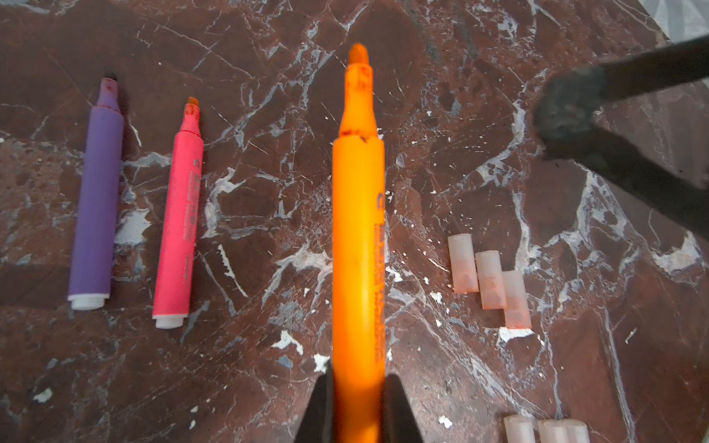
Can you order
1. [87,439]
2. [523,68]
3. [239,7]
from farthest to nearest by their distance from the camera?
[523,68] > [239,7] > [87,439]

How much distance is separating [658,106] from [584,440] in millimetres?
323

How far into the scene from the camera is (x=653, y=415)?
0.222 meters

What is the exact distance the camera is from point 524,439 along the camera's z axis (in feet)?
0.599

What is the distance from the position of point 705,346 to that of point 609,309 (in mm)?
98

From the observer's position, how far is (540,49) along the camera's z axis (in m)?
0.292

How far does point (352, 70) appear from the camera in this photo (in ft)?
0.292

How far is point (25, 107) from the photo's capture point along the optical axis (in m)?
0.173

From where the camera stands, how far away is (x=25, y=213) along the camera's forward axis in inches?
6.33

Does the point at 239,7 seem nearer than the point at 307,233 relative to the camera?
No

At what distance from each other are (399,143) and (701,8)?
47.4cm

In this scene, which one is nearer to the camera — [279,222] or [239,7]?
[279,222]

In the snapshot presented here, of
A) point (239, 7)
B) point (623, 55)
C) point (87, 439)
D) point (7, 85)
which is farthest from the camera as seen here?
point (623, 55)

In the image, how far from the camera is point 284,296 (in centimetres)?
18.1

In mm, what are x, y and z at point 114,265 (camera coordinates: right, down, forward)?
(-124, 21, 165)

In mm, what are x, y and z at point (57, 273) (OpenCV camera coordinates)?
(-147, 24, 158)

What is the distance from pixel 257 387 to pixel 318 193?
10.9cm

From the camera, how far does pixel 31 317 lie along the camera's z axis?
151mm

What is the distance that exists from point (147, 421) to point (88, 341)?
4.6cm

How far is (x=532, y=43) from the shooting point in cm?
29.2

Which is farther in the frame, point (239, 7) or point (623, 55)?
point (623, 55)

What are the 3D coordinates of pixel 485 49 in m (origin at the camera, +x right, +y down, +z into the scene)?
(0.119, -0.145, 0.274)

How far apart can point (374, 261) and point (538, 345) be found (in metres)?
0.191
